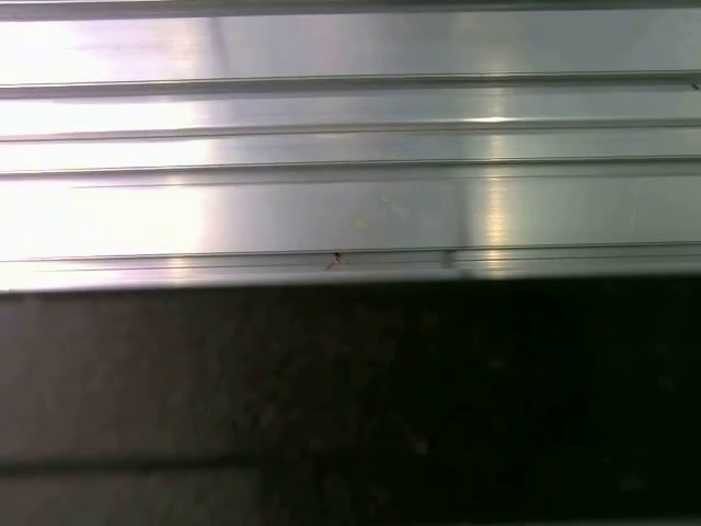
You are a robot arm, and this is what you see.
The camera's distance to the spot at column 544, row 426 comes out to 0.140 m.
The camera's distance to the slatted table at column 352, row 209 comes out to 0.205 m.
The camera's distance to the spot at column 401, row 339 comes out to 0.147 m.
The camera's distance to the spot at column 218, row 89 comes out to 0.199 m.
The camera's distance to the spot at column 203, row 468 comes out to 0.137 m.
